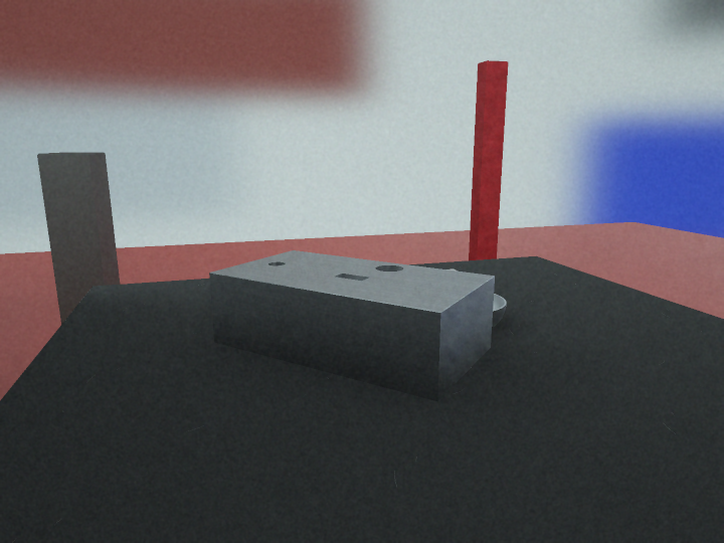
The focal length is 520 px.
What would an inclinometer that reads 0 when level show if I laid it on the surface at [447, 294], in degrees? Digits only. 0
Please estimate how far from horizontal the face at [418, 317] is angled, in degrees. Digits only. 90
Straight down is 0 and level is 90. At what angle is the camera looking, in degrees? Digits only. 76
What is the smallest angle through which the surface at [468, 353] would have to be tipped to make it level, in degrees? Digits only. 90
